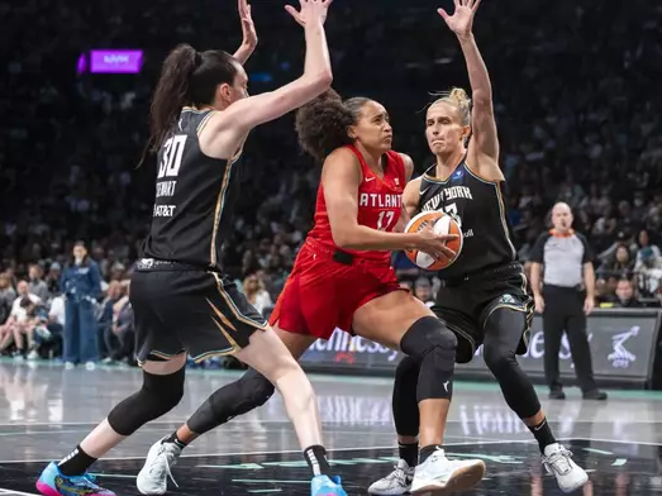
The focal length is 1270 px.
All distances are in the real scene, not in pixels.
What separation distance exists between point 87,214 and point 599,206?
1380cm

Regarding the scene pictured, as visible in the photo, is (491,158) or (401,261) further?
(401,261)

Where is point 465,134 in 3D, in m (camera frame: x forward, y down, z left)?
(7.06, -0.63, -0.75)

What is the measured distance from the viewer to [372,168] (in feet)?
21.4

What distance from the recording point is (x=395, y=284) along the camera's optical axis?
650 centimetres

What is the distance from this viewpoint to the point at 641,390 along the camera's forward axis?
1522 cm

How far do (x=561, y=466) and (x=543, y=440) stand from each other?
0.72 feet

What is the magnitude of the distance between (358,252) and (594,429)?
15.0ft

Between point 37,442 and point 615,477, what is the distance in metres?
4.02

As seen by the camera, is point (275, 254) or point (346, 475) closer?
point (346, 475)

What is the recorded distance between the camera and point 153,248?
18.7 ft

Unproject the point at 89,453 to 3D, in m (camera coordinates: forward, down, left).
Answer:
(5.96, 0.97, 1.14)

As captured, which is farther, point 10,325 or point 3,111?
point 3,111

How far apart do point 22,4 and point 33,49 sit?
4.14ft

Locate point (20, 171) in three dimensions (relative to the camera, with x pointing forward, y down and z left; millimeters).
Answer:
(33644, -2035, 8242)

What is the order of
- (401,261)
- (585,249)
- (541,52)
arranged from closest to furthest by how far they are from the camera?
(585,249) → (401,261) → (541,52)

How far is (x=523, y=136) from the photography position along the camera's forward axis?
2718 cm

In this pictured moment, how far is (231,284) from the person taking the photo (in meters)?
5.68

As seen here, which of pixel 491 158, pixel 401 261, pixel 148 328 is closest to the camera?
pixel 148 328

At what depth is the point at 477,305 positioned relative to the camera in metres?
6.73

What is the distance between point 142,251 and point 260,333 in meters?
0.73

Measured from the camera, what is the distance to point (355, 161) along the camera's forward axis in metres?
6.32

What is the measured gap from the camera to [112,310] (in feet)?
69.7
